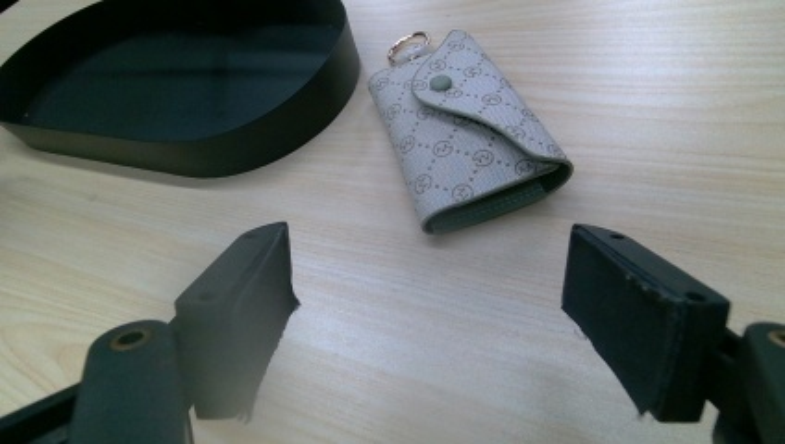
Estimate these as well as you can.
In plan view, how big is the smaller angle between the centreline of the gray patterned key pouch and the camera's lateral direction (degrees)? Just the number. 74
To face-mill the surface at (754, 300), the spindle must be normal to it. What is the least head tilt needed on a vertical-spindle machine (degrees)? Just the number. 0
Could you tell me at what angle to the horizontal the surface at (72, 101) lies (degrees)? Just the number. 1
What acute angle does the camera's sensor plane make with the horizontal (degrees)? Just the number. 36
